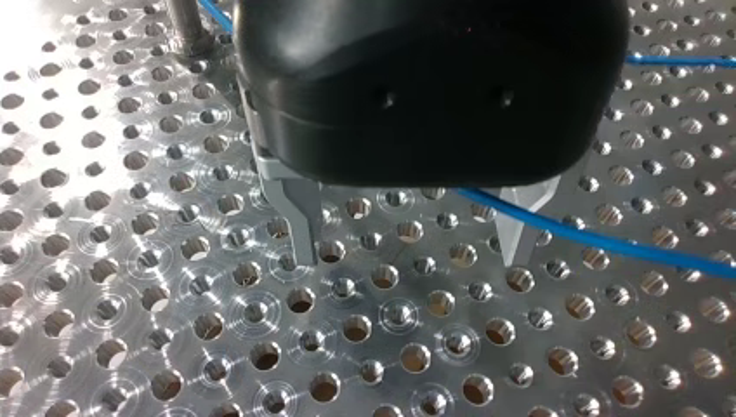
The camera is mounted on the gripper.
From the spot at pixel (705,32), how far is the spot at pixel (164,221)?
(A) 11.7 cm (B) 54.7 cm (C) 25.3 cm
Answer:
(C)
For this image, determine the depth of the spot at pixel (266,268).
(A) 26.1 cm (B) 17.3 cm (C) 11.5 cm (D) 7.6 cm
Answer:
(B)
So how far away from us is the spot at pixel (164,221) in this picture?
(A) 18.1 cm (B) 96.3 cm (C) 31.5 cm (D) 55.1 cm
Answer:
(A)
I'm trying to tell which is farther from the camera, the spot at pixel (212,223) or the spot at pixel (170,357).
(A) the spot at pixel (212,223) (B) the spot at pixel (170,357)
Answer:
(A)
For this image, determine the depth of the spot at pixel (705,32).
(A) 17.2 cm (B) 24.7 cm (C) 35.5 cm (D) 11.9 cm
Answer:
(B)
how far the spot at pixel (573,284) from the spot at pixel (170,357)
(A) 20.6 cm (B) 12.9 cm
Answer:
(B)
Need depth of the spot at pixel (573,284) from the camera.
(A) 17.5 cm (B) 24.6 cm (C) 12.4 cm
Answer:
(A)
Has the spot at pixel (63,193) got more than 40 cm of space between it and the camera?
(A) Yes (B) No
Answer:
(B)
